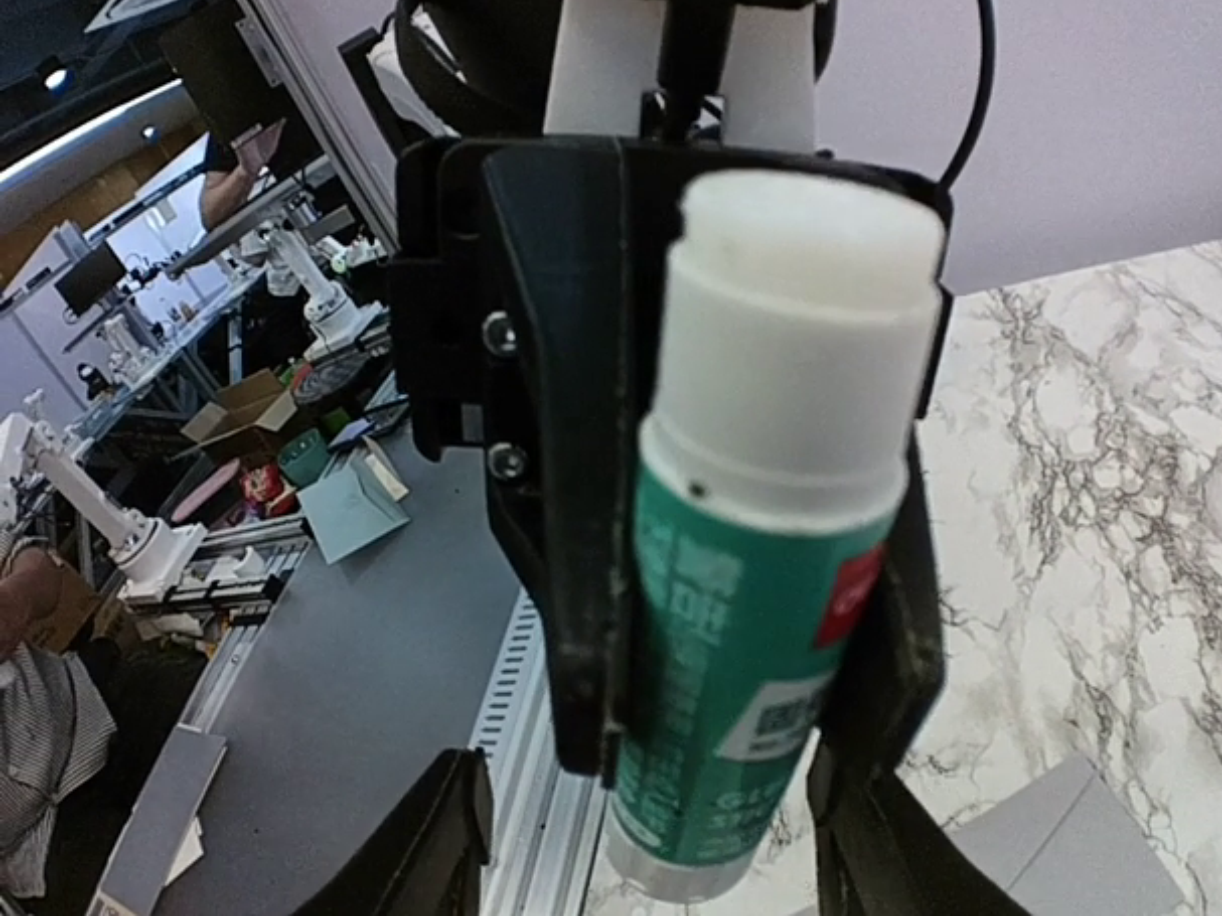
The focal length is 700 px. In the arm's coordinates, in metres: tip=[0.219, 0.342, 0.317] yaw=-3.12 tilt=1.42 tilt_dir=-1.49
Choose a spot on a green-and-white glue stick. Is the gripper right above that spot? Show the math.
Green-and-white glue stick: pixel (802, 296)
Spot straight below the gripper: below the picture
Gap right in the picture ≈ 0.038 m
Gap up in the picture ≈ -0.012 m (measured parallel to the ground, though from here the point appears above the landing spot)
Picture right, in the arm's axes = (cos(yaw), sin(yaw)) = (cos(-3.12), sin(-3.12)) = (-1.000, -0.022)
Picture up, in the arm's axes = (-sin(yaw), cos(yaw)) = (0.022, -1.000)
Move = gap right * picture right + gap up * picture up = 0.038 * (-1.000, -0.022) + (-0.012) * (0.022, -1.000) = (-0.038, 0.011) m
Goal = tip + move = (0.219, 0.342) + (-0.038, 0.011) = (0.181, 0.353) m
Length of the move = sqrt((-0.038)^2 + 0.011^2) = 0.040 m
Lined up (within 0.02 m)? 0.040 >= 0.02, so no
